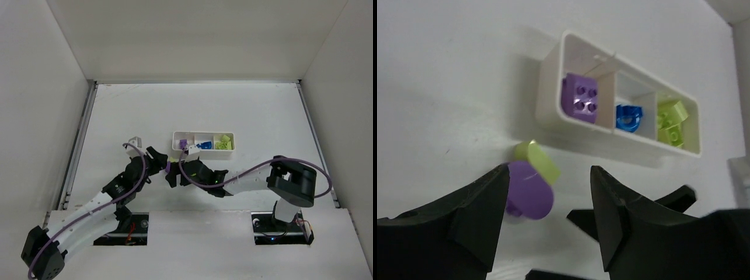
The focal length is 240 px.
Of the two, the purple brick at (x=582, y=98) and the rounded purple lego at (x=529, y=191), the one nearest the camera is the rounded purple lego.
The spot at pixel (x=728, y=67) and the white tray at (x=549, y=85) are 65.9 centimetres apart.
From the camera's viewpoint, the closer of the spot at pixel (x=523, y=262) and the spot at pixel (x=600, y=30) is the spot at pixel (x=523, y=262).
